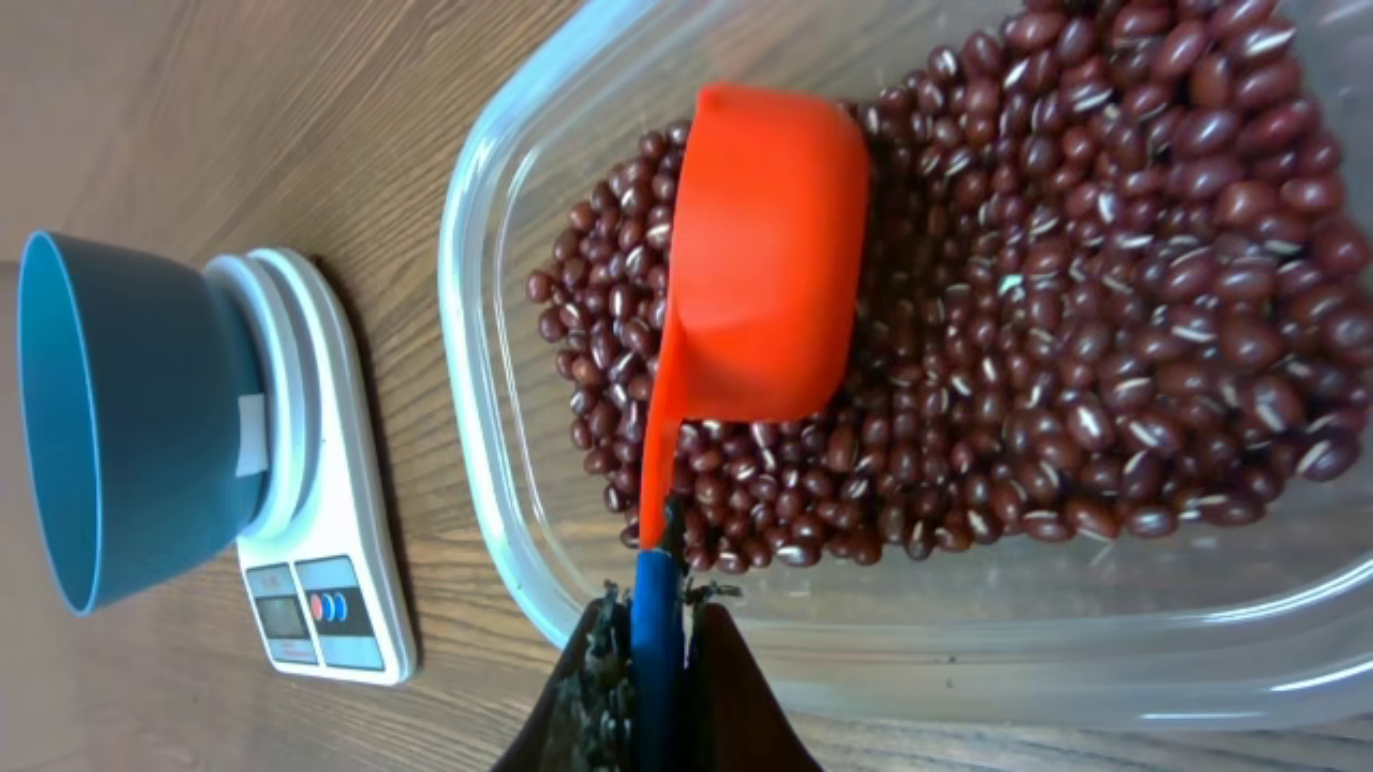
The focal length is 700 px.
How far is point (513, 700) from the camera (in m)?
0.273
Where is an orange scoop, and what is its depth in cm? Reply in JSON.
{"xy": [769, 217], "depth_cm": 11.1}
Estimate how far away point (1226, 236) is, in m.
0.098
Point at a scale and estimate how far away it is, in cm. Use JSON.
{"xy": [316, 558], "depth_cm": 33.1}
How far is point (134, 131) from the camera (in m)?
0.563
